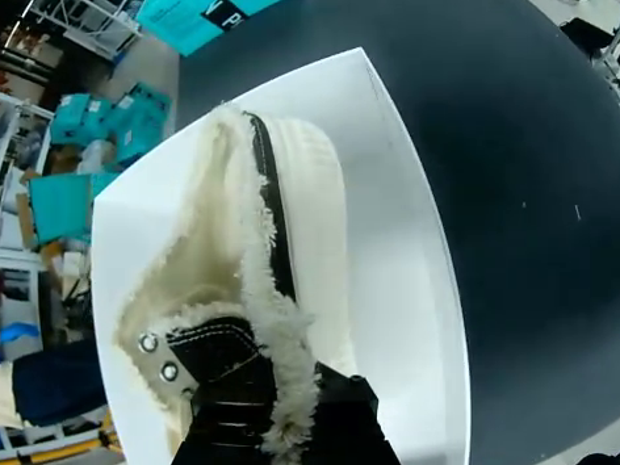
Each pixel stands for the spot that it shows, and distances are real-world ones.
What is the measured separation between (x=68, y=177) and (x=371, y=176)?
5.287 feet

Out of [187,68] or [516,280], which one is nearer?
[516,280]

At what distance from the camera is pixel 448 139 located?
0.831 feet

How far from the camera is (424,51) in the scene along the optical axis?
0.280m

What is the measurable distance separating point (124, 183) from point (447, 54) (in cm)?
40.0

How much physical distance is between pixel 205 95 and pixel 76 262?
53.12 inches

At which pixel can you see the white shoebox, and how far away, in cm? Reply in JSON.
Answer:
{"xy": [413, 327], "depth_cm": 23.2}

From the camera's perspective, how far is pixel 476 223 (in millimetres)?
230

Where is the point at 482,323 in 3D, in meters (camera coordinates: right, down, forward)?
(0.161, 0.079, 0.210)

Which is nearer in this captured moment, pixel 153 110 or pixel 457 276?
pixel 457 276

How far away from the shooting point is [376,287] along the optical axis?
25.2 cm

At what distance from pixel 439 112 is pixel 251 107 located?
0.207 meters

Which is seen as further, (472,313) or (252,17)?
(252,17)

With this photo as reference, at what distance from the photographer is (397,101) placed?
0.282 metres

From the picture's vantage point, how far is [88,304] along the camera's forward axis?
3.487 feet

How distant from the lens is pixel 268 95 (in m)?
0.166

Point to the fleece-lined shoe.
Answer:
(281, 234)

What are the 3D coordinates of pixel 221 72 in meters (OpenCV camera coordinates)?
(-0.145, -0.281, 0.408)

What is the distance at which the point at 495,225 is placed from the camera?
0.728ft
